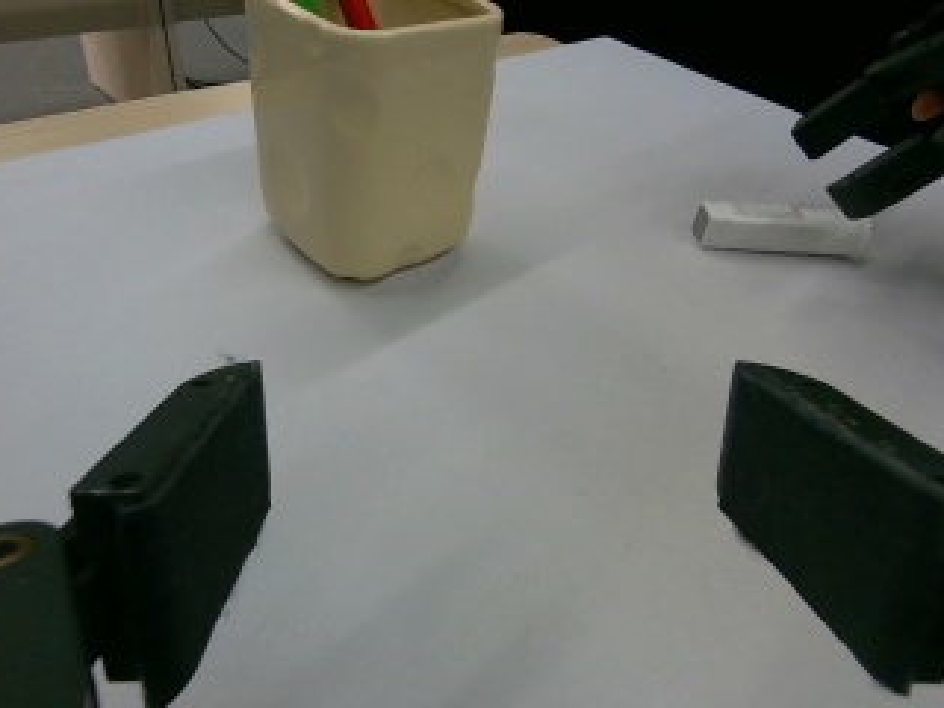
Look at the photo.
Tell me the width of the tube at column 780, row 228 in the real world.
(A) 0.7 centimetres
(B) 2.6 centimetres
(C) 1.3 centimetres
B
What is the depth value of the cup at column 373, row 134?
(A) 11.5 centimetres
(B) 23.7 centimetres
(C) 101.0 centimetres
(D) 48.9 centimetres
B
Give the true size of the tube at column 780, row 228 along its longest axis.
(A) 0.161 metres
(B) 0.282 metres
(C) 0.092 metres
C
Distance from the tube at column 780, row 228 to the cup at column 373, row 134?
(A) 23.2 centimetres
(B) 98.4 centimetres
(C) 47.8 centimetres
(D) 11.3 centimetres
A
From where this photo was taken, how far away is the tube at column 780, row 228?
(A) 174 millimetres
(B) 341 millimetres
B
